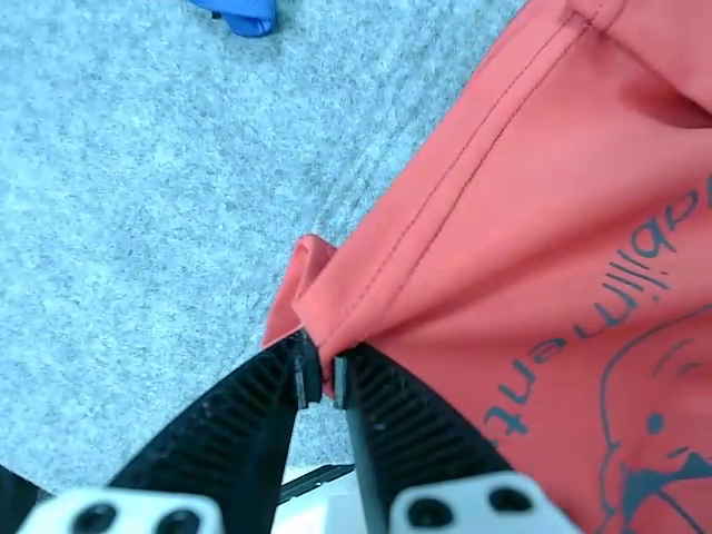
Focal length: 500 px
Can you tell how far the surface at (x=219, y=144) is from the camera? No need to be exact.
About 8 inches
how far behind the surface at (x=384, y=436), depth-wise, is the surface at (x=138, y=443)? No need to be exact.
About 5 inches
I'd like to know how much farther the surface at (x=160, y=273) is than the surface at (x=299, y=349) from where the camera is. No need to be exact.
About 3 inches
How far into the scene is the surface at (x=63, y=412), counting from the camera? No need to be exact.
About 9 inches
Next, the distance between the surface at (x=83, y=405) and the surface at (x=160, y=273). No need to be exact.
About 3 inches
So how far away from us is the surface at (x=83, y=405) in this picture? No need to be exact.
About 9 inches
